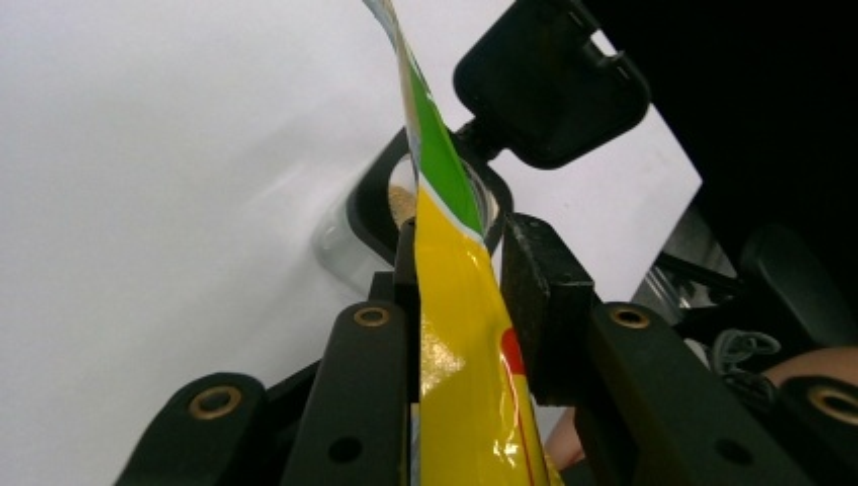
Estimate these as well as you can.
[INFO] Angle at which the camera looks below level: 59 deg
